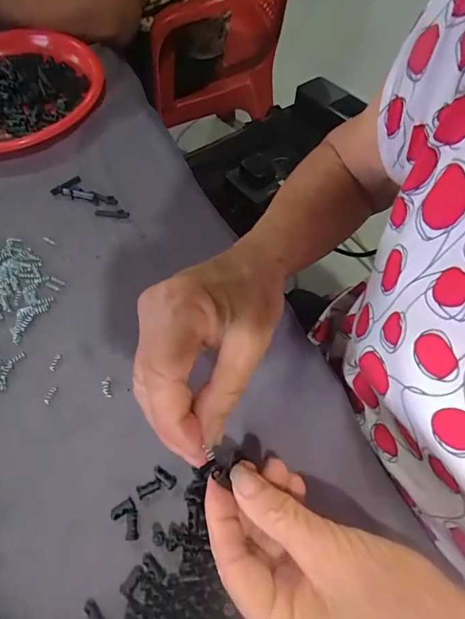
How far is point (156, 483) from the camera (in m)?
0.28
